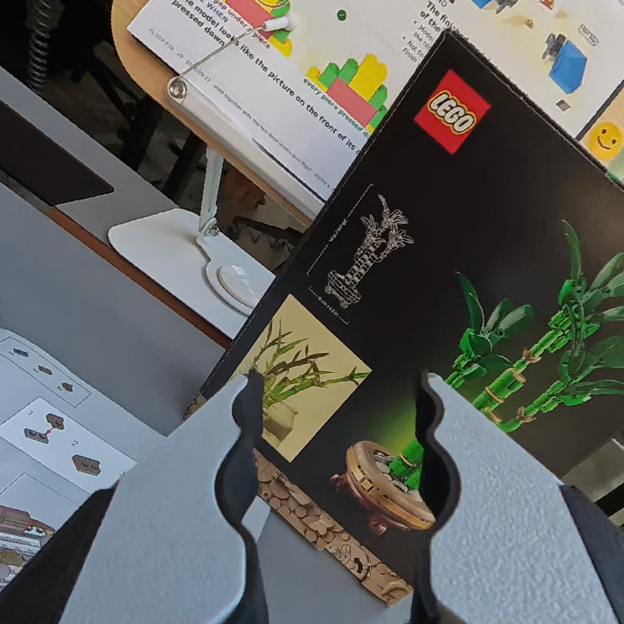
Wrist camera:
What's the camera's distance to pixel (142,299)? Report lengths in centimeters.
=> around 43.1 cm
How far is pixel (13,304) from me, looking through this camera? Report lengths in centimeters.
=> around 34.6 cm
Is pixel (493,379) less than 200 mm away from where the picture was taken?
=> no
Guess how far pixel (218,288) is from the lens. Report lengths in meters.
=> around 0.504 m
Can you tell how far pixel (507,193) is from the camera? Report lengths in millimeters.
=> around 253 mm
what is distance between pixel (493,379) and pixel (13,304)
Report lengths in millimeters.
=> around 294 mm
